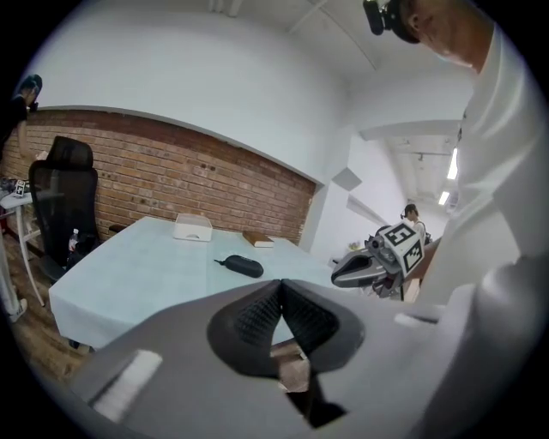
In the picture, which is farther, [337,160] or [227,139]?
[337,160]

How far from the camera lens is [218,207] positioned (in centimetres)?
97.1

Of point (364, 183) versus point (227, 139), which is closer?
point (227, 139)

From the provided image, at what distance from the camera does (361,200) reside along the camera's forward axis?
169.6cm

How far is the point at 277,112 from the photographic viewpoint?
0.889 metres

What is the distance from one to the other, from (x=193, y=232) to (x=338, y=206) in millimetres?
1376

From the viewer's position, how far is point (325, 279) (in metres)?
0.616

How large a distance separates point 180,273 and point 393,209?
4030mm

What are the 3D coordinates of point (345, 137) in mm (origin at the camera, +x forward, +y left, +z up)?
(1133, -716, 840)

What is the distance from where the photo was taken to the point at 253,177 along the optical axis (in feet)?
3.466

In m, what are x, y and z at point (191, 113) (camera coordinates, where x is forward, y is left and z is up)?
(0.619, 0.556, 0.684)

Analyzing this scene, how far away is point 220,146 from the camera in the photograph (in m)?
0.875

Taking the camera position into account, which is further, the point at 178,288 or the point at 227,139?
the point at 227,139

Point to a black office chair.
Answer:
(61, 201)

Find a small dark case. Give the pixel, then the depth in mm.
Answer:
(241,265), 484 mm

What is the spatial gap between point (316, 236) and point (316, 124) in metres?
1.139

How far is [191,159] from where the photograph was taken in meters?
0.798

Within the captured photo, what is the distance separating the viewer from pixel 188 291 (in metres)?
0.297

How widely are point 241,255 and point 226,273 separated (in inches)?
8.06
